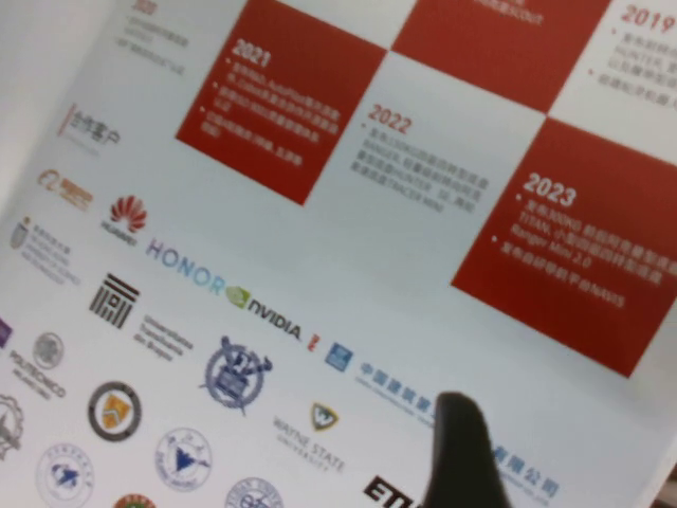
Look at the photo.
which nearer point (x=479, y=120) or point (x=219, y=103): Point (x=479, y=120).
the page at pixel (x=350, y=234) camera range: 7.4 inches.
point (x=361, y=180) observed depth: 7.5 inches.
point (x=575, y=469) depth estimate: 6.3 inches.
